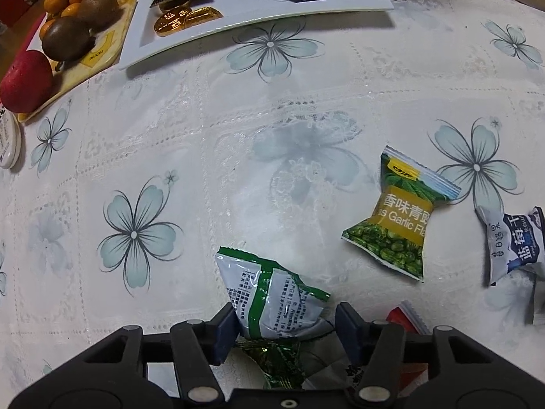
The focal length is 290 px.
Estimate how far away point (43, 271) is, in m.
0.20
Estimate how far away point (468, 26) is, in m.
0.18
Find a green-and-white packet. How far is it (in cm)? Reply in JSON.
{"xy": [273, 304], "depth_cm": 13.9}
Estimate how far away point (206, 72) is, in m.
0.20
